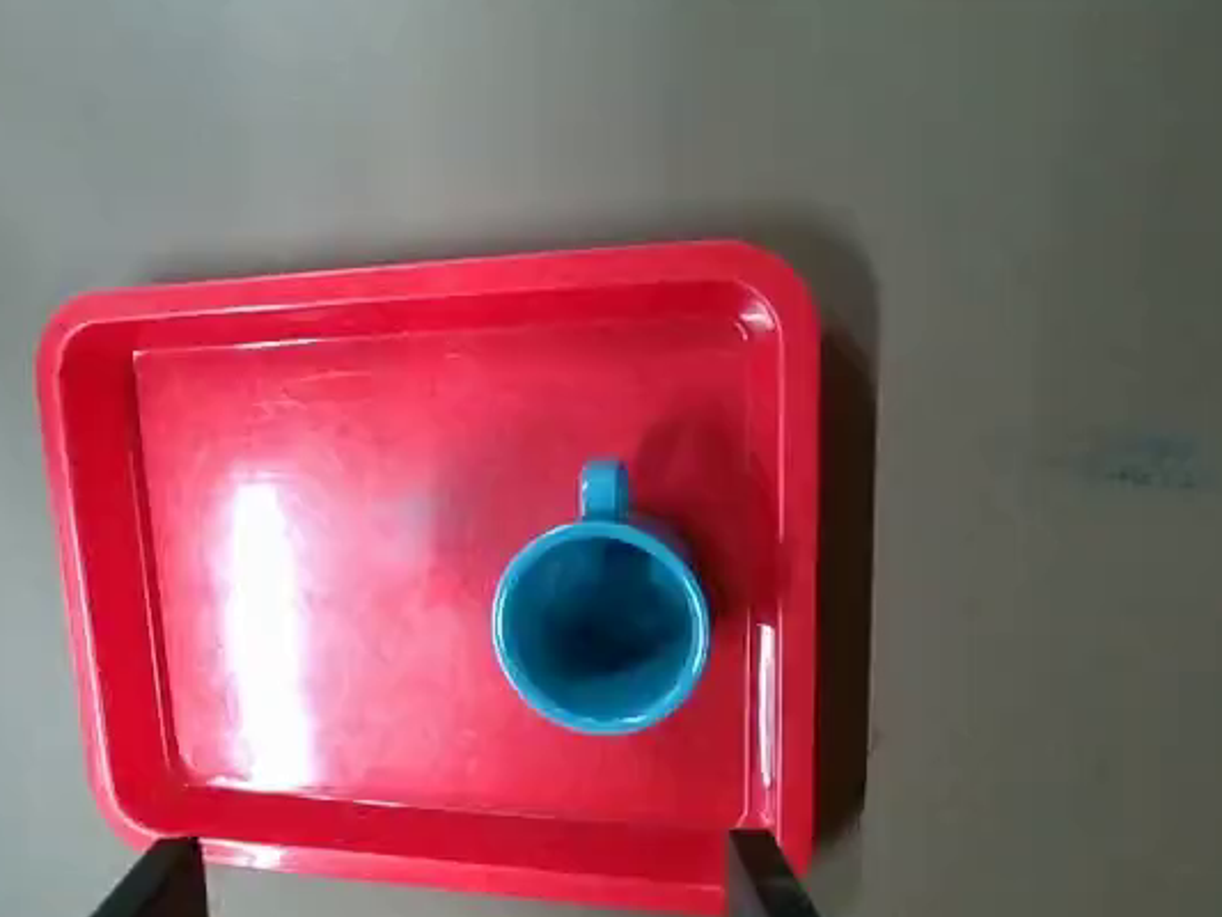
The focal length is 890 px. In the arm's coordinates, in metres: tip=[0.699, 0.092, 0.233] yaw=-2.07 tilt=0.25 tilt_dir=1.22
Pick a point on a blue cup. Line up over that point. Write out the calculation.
Blue cup: pixel (597, 624)
Going straight down, the gripper lands at: (635, 582)
Gap right in the picture ≈ -0.016 m
Gap up in the picture ≈ -0.019 m
Picture right, in the arm's axes = (cos(yaw), sin(yaw)) = (cos(-2.07), sin(-2.07)) = (-0.479, -0.878)
Picture up, in the arm's axes = (-sin(yaw), cos(yaw)) = (0.878, -0.479)
Move = gap right * picture right + gap up * picture up = -0.016 * (-0.479, -0.878) + (-0.019) * (0.878, -0.479) = (-0.009, 0.023) m
Goal = tip + move = (0.699, 0.092) + (-0.009, 0.023) = (0.690, 0.115) m
Distance to move = sqrt((-0.009)^2 + 0.023^2) = 0.025 m
Lined up before moving (within 0.02 m)? 0.025 >= 0.02, so no
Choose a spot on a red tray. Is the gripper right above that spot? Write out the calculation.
Red tray: pixel (315, 594)
Going straight down, the gripper lands at: (635, 582)
Gap right in the picture ≈ -0.149 m
Gap up in the picture ≈ -0.014 m
Picture right, in the arm's axes = (cos(yaw), sin(yaw)) = (cos(-2.07), sin(-2.07)) = (-0.479, -0.878)
Picture up, in the arm's axes = (-sin(yaw), cos(yaw)) = (0.878, -0.479)
Move = gap right * picture right + gap up * picture up = -0.149 * (-0.479, -0.878) + (-0.014) * (0.878, -0.479) = (0.059, 0.138) m
Goal = tip + move = (0.699, 0.092) + (0.059, 0.138) = (0.758, 0.230) m
Distance to move = sqrt(0.059^2 + 0.138^2) = 0.150 m
Lined up (within 0.02 m)? 0.150 >= 0.02, so no
